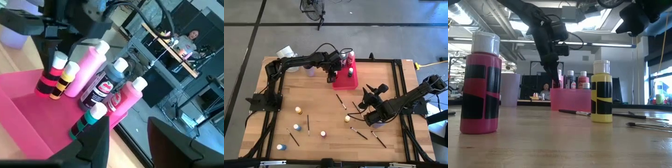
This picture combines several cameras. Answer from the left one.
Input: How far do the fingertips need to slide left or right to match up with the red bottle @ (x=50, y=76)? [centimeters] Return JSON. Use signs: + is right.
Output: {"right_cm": -12.9}
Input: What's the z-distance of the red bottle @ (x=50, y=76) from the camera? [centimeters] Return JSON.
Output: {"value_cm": 33.2}
